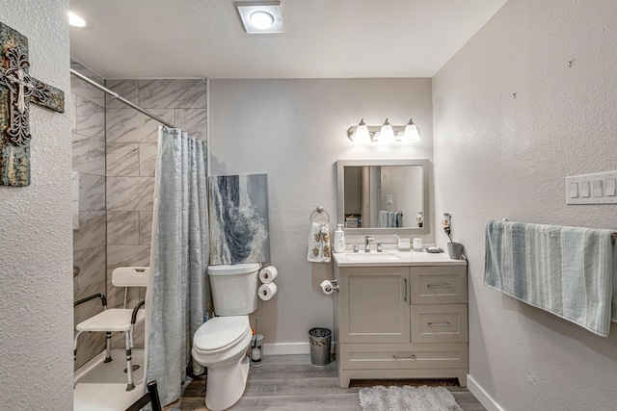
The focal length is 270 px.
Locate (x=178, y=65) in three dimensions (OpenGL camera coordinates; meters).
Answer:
(-1.03, 1.11, -2.19)

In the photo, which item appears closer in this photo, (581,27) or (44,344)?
(44,344)

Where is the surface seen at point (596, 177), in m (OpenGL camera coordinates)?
(1.11, 0.11, -1.06)

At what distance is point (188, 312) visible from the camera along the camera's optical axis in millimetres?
2027

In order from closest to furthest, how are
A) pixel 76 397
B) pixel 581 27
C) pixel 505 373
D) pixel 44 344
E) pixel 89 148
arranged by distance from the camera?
pixel 44 344 < pixel 581 27 < pixel 505 373 < pixel 76 397 < pixel 89 148

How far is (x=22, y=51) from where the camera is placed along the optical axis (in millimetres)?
709

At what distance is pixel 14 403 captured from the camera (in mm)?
667

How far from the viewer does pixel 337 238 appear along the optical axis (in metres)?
2.32

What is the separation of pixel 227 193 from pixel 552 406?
7.70ft

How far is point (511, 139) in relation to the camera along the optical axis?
58.9 inches

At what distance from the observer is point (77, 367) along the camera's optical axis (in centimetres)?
202

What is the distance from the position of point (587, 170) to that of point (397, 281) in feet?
3.83

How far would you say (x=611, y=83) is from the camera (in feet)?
3.32

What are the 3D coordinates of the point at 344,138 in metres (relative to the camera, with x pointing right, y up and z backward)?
(0.32, 0.60, -2.42)

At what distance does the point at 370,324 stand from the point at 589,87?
1692 millimetres

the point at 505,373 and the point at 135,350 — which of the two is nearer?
the point at 505,373

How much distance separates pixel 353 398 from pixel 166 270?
150cm

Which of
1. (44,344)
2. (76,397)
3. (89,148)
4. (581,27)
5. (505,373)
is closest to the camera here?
(44,344)

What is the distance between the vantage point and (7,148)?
66cm

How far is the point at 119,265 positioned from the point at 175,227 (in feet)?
3.35

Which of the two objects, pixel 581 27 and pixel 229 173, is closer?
pixel 581 27

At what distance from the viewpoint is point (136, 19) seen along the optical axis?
1.65m

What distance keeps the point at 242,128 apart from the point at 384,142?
125 cm
